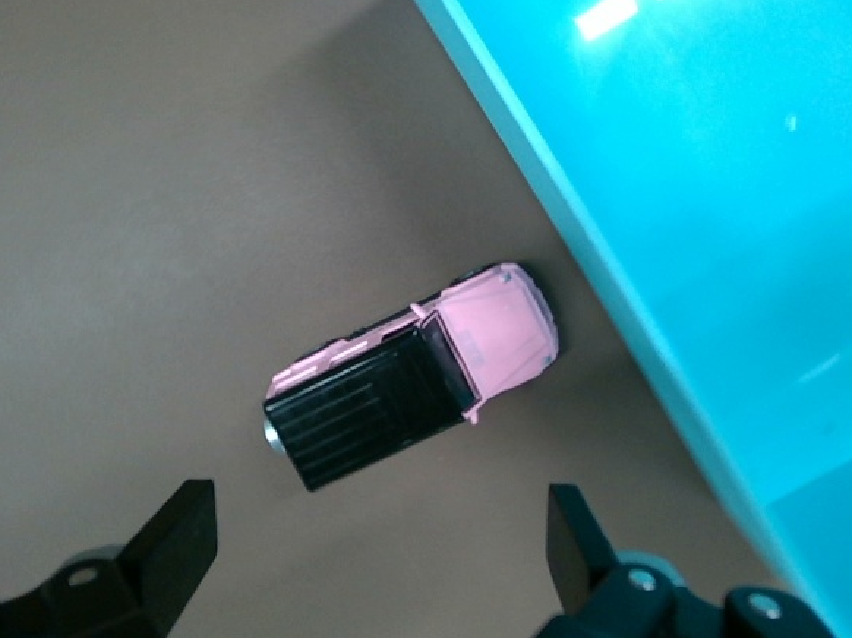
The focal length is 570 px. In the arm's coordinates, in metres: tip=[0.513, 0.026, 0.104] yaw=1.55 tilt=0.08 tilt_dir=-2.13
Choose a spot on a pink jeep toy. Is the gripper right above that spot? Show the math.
Pink jeep toy: at (412, 375)
Where the gripper would land: (403, 431)
Offset right in the image ≈ 0.004 m
Offset up in the image ≈ 0.022 m
Image right, in the arm's axes = (cos(yaw), sin(yaw)) = (cos(1.55), sin(1.55)) = (0.021, 1.000)
Image up, in the arm's axes = (-sin(yaw), cos(yaw)) = (-1.000, 0.021)
Move = offset right * image right + offset up * image up = 0.004 * (0.021, 1.000) + 0.022 * (-1.000, 0.021) = (-0.022, 0.004) m
New position = tip + move = (0.513, 0.026) + (-0.022, 0.004) = (0.491, 0.030) m
Distance to move = sqrt((-0.022)^2 + 0.004^2) = 0.022 m
Lined up (within 0.02 m)? 0.022 >= 0.02, so no
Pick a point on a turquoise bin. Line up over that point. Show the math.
Turquoise bin: at (681, 89)
Where the gripper would land: (403, 431)
Offset right in the image ≈ 0.121 m
Offset up in the image ≈ 0.139 m
Image right, in the arm's axes = (cos(yaw), sin(yaw)) = (cos(1.55), sin(1.55)) = (0.021, 1.000)
Image up, in the arm's axes = (-sin(yaw), cos(yaw)) = (-1.000, 0.021)
Move = offset right * image right + offset up * image up = 0.121 * (0.021, 1.000) + 0.139 * (-1.000, 0.021) = (-0.136, 0.124) m
New position = tip + move = (0.513, 0.026) + (-0.136, 0.124) = (0.377, 0.150) m
Distance to move = sqrt((-0.136)^2 + 0.124^2) = 0.184 m
Lined up already (within 0.02 m)? 0.184 >= 0.02, so no
